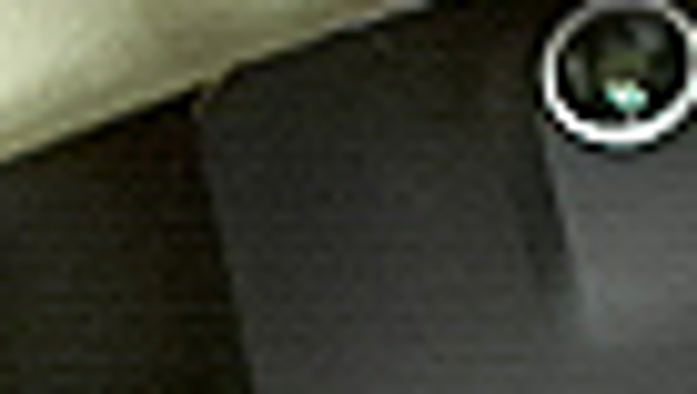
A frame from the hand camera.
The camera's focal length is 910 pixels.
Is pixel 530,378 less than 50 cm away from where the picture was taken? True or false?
True

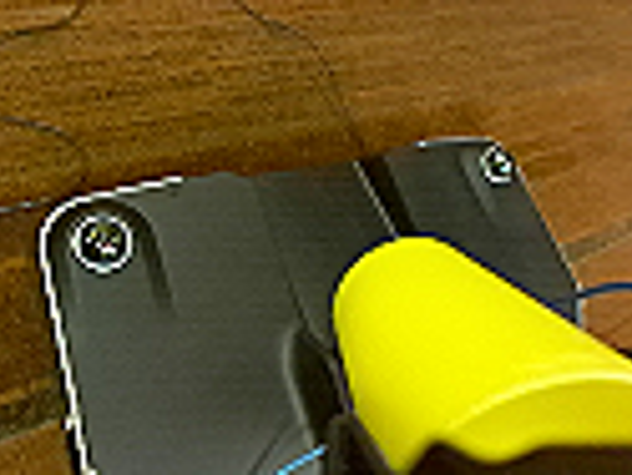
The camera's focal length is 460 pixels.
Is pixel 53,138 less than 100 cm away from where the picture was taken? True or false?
True

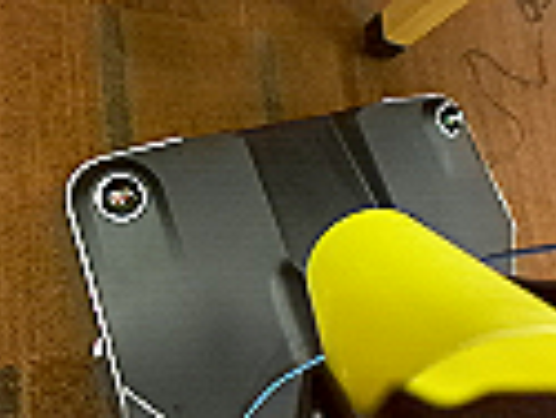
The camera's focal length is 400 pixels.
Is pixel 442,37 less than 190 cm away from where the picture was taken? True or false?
True

